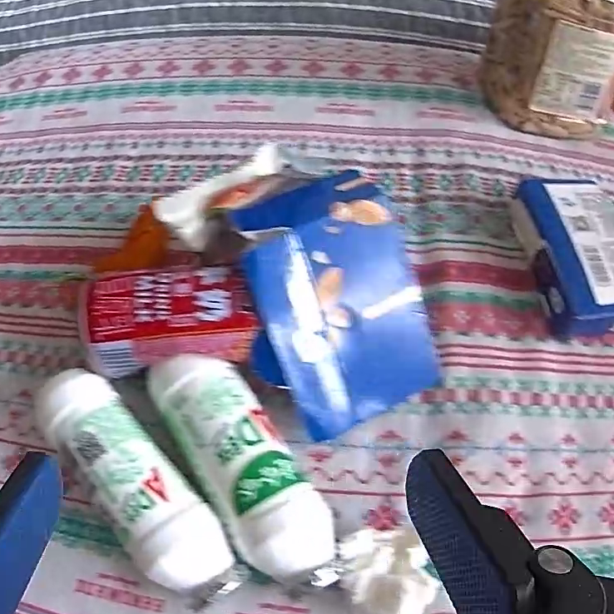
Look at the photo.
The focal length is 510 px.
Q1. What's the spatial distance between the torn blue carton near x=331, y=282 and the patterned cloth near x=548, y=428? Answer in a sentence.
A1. The distance separating the torn blue carton near x=331, y=282 and the patterned cloth near x=548, y=428 is roughly 4.9 inches.

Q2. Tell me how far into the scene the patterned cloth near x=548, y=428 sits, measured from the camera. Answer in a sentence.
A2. The camera depth at the patterned cloth near x=548, y=428 is 8.0 inches.

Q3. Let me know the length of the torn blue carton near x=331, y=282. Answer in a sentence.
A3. The longest visible dimension of the torn blue carton near x=331, y=282 is 4.1 inches.

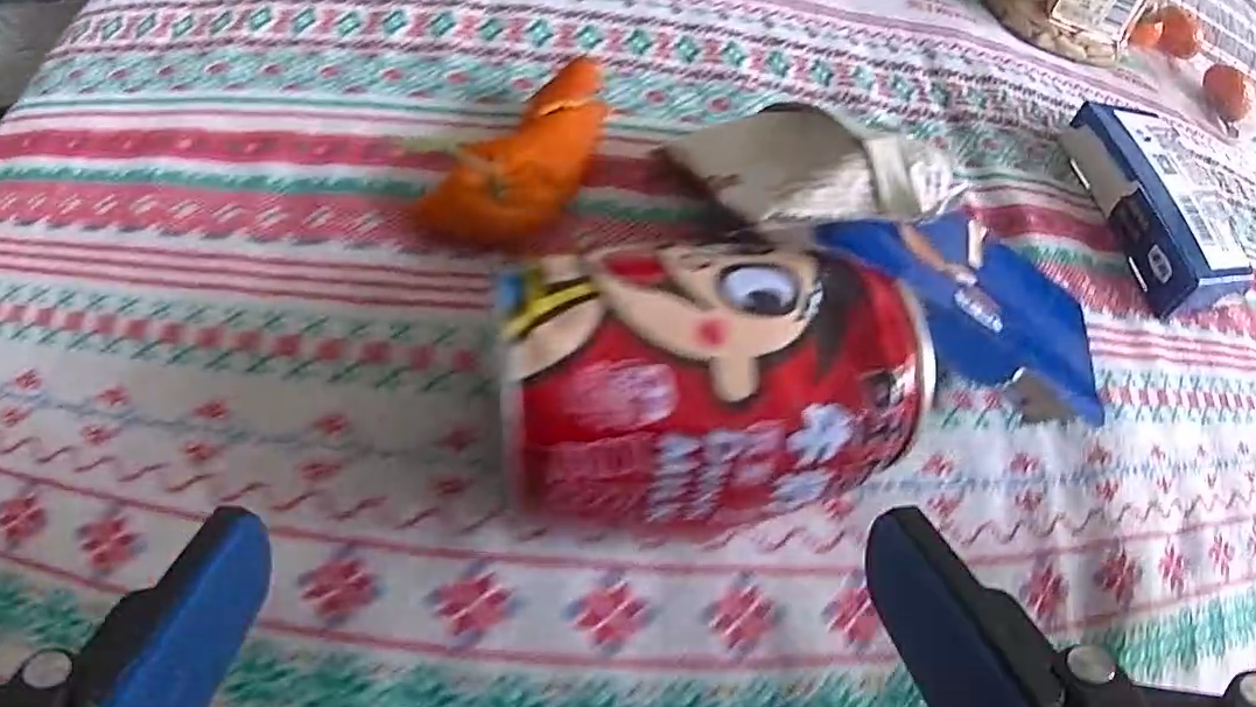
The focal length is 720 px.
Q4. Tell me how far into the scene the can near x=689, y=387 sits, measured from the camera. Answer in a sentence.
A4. The camera depth at the can near x=689, y=387 is 4.7 inches.

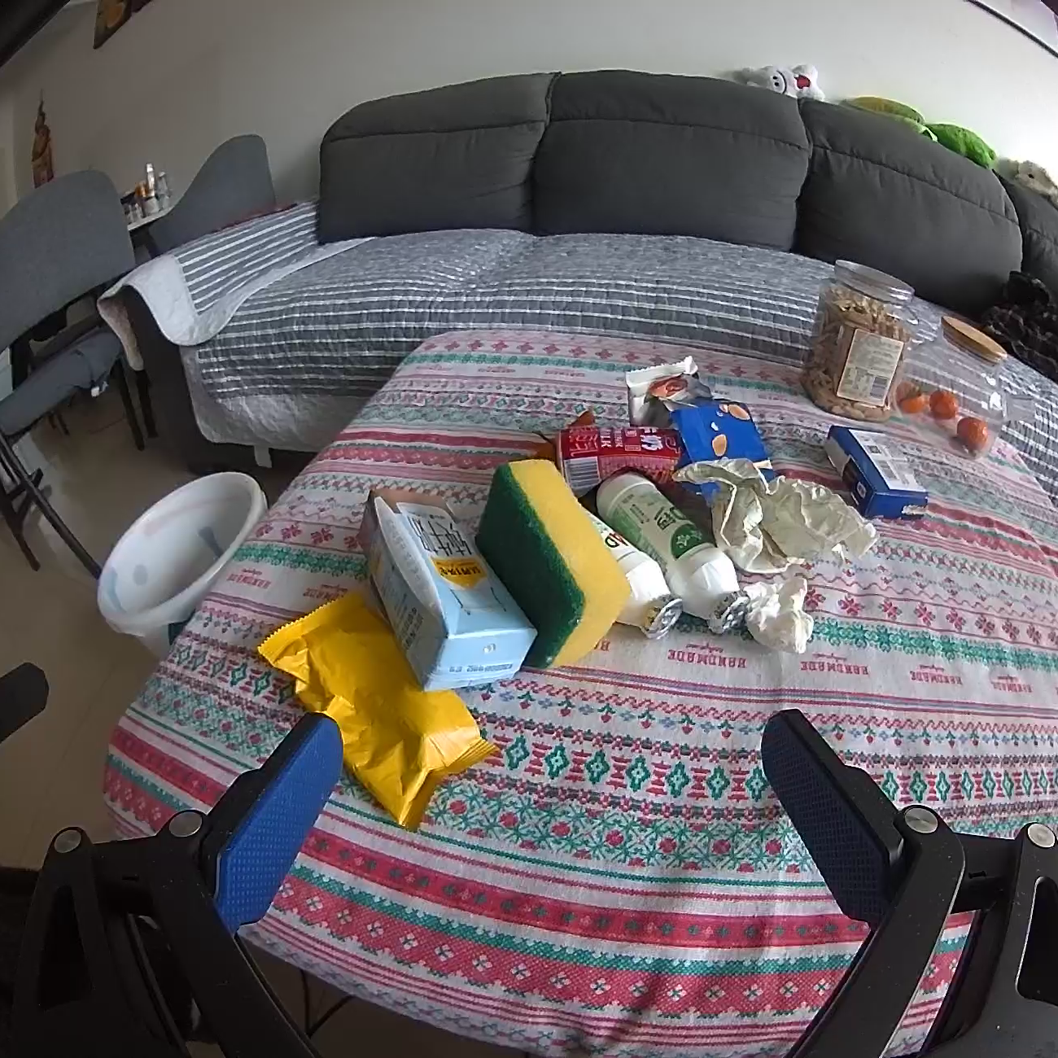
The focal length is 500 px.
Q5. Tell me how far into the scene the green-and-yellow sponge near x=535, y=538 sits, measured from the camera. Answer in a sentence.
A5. The camera depth at the green-and-yellow sponge near x=535, y=538 is 8.5 inches.

